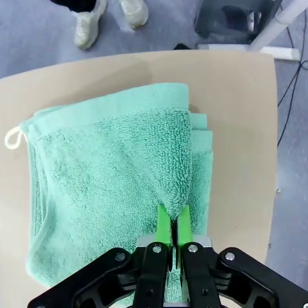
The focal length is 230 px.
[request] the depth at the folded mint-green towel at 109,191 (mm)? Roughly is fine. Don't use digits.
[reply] One hundred eighty-one millimetres
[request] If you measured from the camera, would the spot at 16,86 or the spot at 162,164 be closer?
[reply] The spot at 162,164
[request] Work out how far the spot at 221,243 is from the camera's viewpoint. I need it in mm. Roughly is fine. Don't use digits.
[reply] Two hundred thirty-six millimetres
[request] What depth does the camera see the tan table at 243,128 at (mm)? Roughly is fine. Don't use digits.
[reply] Two hundred fifteen millimetres
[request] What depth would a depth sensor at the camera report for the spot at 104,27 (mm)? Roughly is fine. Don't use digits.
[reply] One thousand sixty-seven millimetres
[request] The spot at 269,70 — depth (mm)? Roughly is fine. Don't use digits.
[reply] Two hundred three millimetres
